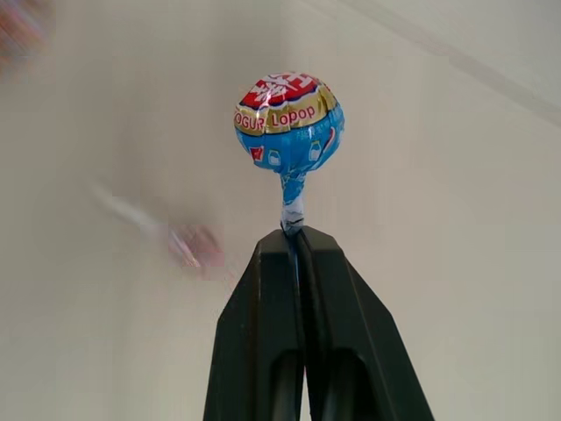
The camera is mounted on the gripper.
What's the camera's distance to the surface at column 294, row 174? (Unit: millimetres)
About 93 mm.
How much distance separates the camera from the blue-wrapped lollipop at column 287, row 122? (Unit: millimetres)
About 88 mm.
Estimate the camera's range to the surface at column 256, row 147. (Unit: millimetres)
About 91 mm.
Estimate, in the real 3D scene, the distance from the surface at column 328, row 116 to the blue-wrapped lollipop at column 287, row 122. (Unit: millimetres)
About 12 mm.
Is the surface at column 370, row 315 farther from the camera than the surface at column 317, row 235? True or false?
False.
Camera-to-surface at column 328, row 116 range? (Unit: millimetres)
About 92 mm.
